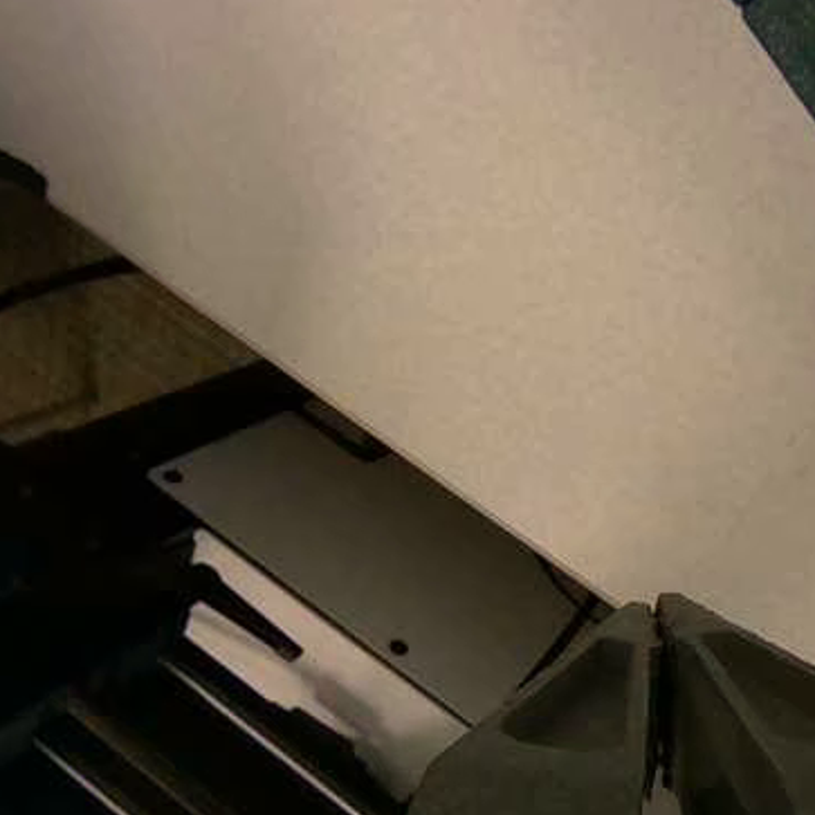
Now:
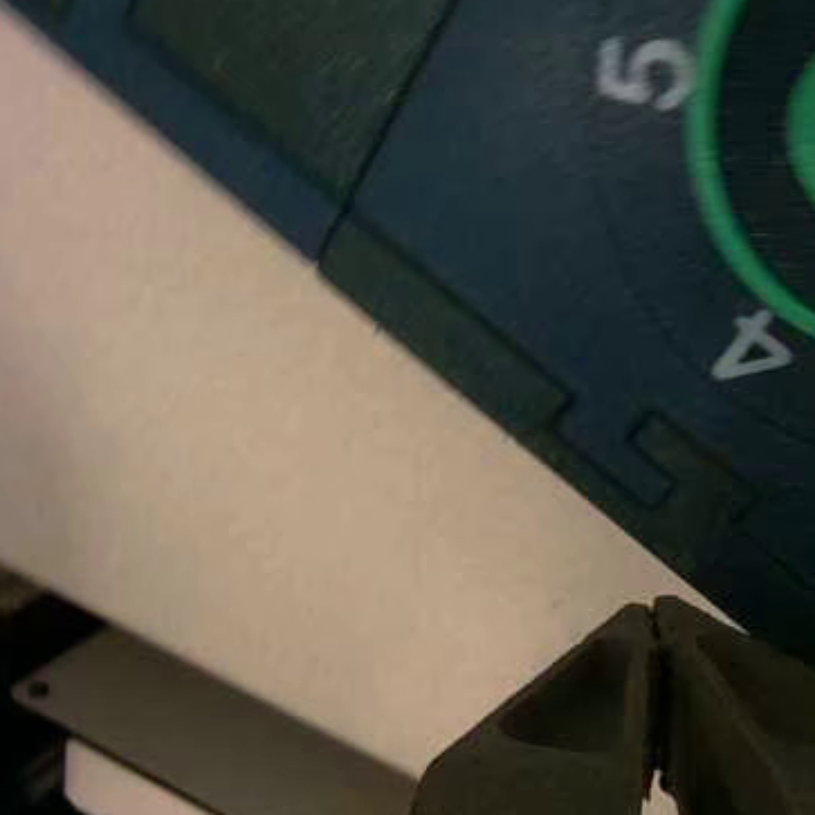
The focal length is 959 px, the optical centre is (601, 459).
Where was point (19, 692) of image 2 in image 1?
[155, 475]
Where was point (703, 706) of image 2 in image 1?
on the gripper
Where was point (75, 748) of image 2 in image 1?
[203, 536]
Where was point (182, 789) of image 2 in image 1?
[301, 592]
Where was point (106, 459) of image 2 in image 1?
[357, 235]
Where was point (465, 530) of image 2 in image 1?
[716, 354]
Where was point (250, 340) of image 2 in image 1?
[541, 134]
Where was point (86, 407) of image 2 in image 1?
[350, 180]
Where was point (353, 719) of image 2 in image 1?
[546, 526]
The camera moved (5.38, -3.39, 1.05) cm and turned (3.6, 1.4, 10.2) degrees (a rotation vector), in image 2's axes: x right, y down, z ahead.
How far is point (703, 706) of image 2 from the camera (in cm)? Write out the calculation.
Same point in image 1: it moves with the camera, so can't triangulate
Depth ≈ 10.7 cm
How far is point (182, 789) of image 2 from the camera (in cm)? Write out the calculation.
Same point in image 1: (301, 592)
Lens distortion: small
Corrected for the turn = (301, 592) rotated by (-3.6, -1.4, -10.2) degrees = (306, 709)
Shift in x = 306 - 182 = 124 px
Pixels from centre = 306 - 601 = -295 px
Depth = (focal length · move right - pixels from centre · move ahead) / shift = (959 · 5.38 - (-295) · 1.05) / 124 = (5159.42 - (-309.75)) / 124 = 5469.17 / 124 = 44.1 cm
